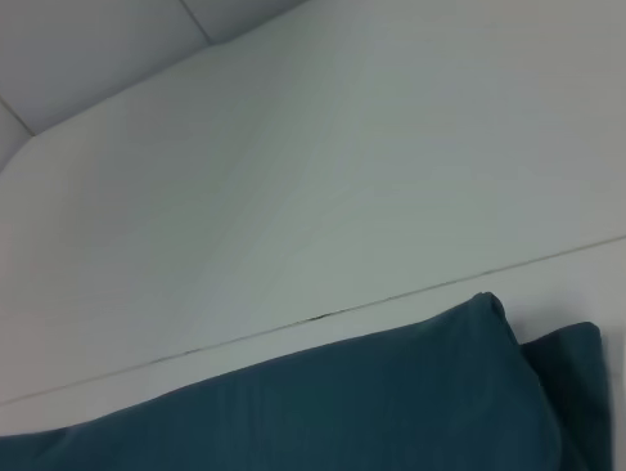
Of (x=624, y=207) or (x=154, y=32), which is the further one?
(x=154, y=32)

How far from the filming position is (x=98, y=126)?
1.080m

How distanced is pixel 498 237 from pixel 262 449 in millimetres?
184

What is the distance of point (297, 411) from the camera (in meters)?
0.445

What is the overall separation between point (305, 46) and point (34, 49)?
472 mm

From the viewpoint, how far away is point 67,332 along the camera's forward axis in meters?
0.683

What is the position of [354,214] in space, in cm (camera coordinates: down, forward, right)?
(-1.5, 56.6, 3.0)

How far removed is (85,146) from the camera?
41.41 inches

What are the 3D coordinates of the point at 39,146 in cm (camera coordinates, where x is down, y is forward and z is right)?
(-13.5, 118.2, -41.5)

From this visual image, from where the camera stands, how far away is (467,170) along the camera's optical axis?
52.7 cm

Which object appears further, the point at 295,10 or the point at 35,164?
the point at 35,164

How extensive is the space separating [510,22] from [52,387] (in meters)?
0.475

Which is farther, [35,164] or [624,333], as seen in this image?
[35,164]

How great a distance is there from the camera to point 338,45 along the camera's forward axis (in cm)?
81.4

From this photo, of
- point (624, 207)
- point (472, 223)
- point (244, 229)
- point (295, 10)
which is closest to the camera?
point (624, 207)

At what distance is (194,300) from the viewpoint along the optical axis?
60.2cm

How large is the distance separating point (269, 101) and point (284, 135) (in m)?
0.094

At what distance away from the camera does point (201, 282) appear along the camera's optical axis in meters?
0.617

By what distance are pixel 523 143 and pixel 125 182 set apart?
499 millimetres

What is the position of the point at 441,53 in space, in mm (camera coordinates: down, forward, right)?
(-156, 674, 110)

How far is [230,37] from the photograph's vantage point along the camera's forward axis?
102.8 centimetres

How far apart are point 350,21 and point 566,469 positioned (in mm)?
619

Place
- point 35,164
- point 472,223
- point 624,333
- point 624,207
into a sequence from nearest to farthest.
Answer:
point 624,333 → point 624,207 → point 472,223 → point 35,164
